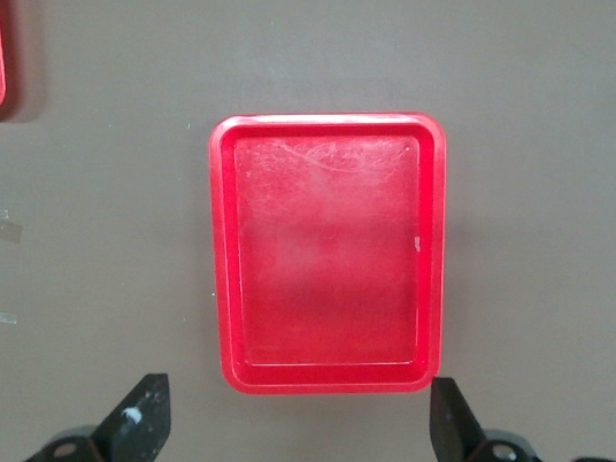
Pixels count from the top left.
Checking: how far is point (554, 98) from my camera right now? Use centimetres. Roughly 50.0 cm
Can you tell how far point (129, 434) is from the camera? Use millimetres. Roughly 124 mm
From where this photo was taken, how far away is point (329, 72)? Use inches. Roughly 20.1 in
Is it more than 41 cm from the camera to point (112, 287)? Yes
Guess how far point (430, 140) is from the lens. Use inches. Roughly 19.7 in
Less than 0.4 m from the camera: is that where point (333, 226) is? No
